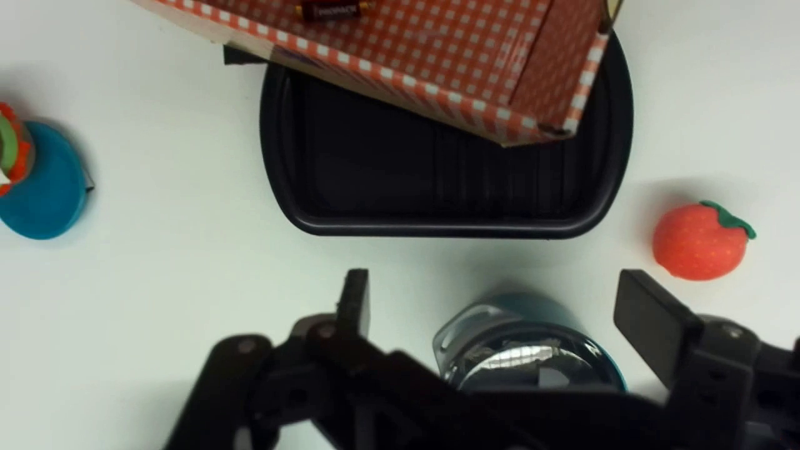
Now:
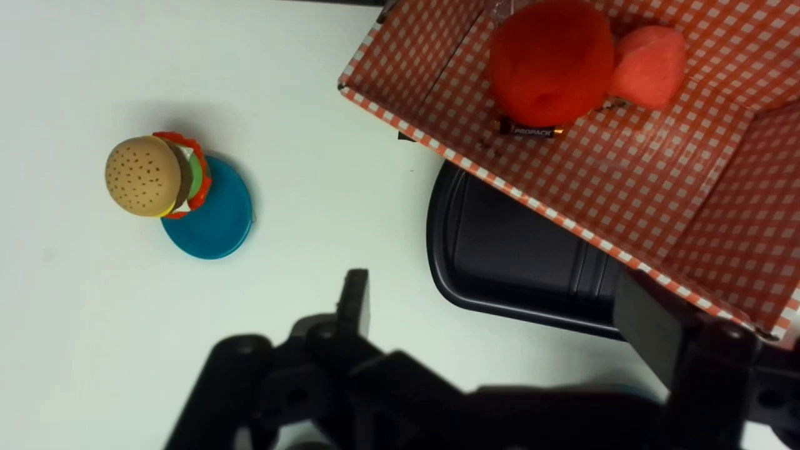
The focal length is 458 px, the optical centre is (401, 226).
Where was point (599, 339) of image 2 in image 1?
[483, 245]
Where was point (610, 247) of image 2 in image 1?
[370, 66]
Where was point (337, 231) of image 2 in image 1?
[181, 181]
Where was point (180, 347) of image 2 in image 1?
[40, 349]
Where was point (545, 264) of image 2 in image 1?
[403, 173]
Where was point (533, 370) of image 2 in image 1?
[413, 296]
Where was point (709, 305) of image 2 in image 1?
[486, 106]
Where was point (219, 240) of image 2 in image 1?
[54, 216]
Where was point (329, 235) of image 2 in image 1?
[173, 188]
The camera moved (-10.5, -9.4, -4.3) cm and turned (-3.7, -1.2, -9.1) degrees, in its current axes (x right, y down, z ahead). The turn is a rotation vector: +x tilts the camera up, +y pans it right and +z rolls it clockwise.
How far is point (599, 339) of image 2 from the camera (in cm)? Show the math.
Same point in image 1: (483, 245)
Lens distortion: small
With the camera's turn undone = (483, 245) rotated by (3.7, 1.2, 9.1) degrees = (491, 229)
Disparity in y = 229 − 339 = -110 px
Pixels from centre = 229 − 226 = 3 px
Depth = (focal length × move down − pixels from centre × move ahead) / disparity = (458 × (-9.4) − 3 × (-4.3)) / (-110) = (-4305.2 − (-12.9)) / (-110) = -4292.3 / (-110) = 39.0 cm
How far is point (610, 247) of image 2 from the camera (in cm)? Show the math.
Same point in image 1: (370, 66)
Lens distortion: small
With the camera's turn undone = (370, 66) rotated by (3.7, 1.2, 9.1) degrees = (408, 30)
Disparity in y = 30 − 247 = -217 px
Pixels from centre = 30 − 226 = -196 px
Depth = (focal length × move down − pixels from centre × move ahead) / disparity = (458 × (-9.4) − (-196) × (-4.3)) / (-217) = (-4305.2 − 842.8) / (-217) = -5148 / (-217) = 23.7 cm
